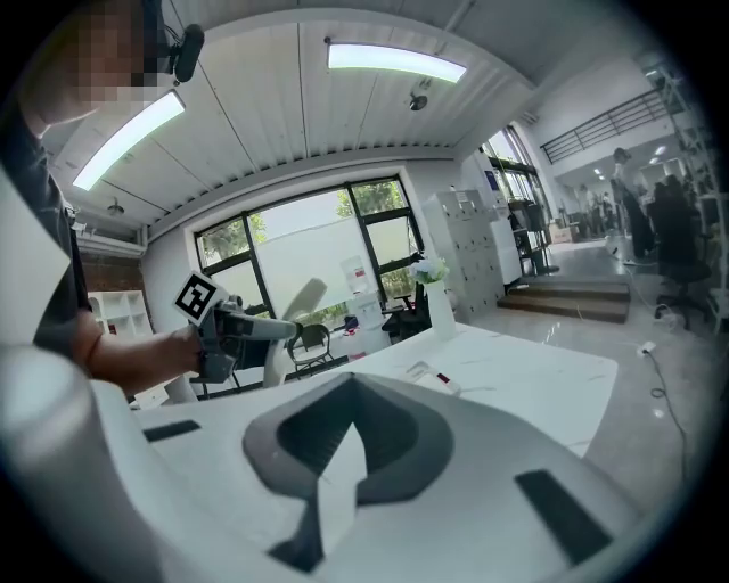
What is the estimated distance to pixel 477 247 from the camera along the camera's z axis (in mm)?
2173

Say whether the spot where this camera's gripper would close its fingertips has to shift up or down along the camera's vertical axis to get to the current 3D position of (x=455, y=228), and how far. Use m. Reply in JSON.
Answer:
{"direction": "up", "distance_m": 0.911}

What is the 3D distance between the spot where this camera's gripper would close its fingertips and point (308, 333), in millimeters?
2155

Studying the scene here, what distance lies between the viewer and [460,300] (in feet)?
7.364

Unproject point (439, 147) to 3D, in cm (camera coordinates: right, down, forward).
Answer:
(148.7, -264.3, 245.8)

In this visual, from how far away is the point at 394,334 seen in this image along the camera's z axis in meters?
2.115

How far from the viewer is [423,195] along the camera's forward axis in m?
2.467

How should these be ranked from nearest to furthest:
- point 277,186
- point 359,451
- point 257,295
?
1. point 359,451
2. point 277,186
3. point 257,295

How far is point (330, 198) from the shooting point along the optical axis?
2.577 meters

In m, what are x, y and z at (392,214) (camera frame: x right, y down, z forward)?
(0.567, -1.270, 2.703)

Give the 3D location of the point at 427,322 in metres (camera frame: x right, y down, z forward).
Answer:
(0.715, 0.331, 1.690)

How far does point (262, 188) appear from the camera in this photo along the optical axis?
6.757 ft

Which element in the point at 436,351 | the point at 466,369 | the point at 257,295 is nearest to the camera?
the point at 466,369

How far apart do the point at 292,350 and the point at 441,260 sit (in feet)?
6.448

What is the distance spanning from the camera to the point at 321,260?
2557 mm

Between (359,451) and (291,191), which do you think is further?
(291,191)

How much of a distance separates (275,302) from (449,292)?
2.592 meters

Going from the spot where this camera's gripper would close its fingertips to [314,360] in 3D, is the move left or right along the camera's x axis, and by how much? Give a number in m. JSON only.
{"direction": "left", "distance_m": 0.466}

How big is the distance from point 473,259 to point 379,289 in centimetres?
145.5

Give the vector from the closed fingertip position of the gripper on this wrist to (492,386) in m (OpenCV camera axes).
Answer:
(0.326, 0.175, 0.211)

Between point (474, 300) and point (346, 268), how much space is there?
71.99 inches

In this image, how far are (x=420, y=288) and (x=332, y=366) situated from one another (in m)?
1.604

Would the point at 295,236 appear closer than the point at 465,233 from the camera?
No

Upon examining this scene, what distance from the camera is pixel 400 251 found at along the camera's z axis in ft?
9.209

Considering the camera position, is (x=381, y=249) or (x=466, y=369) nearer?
(x=466, y=369)

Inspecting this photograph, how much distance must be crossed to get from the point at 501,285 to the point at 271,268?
3.584 metres

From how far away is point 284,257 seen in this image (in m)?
2.453
